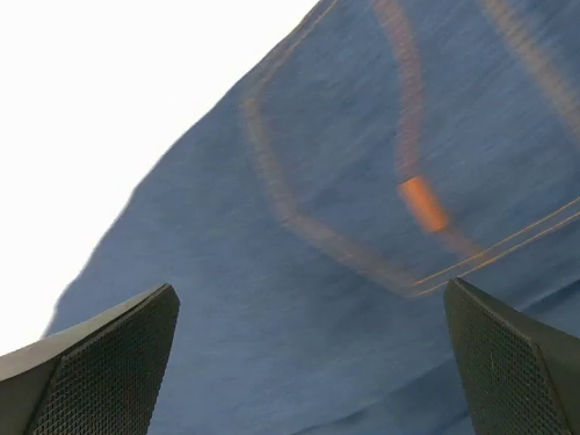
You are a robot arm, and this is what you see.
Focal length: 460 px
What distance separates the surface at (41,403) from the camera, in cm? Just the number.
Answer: 8.1
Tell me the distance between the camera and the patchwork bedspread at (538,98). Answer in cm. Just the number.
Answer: not in the image
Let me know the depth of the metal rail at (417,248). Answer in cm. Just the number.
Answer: not found
